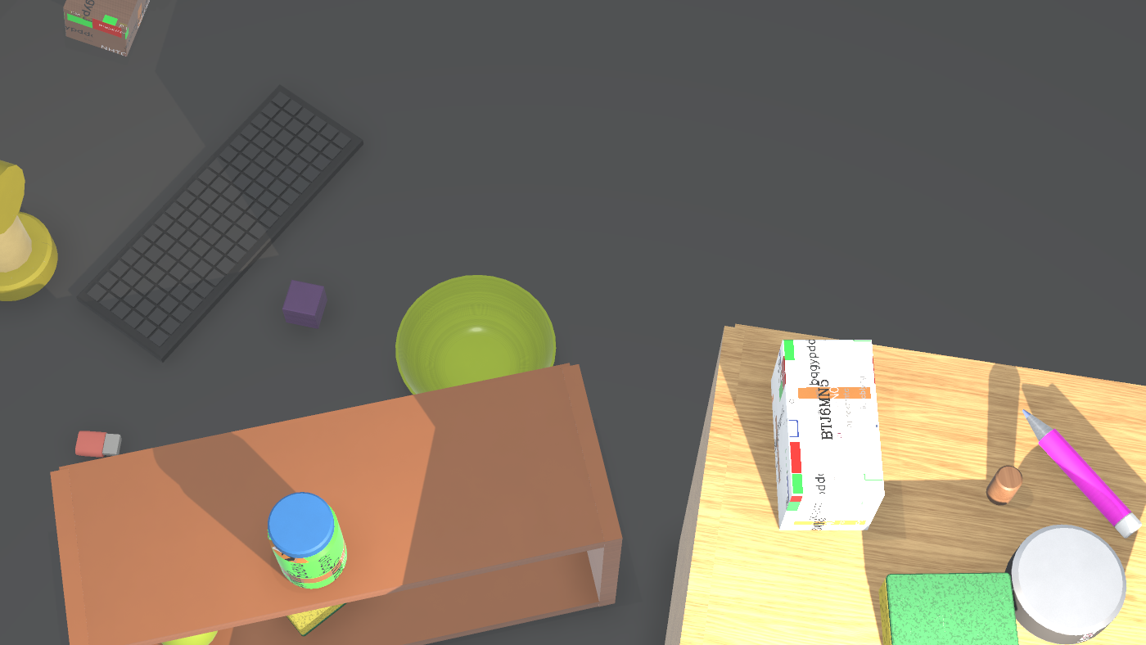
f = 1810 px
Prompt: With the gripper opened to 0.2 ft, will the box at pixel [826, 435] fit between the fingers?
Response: No.

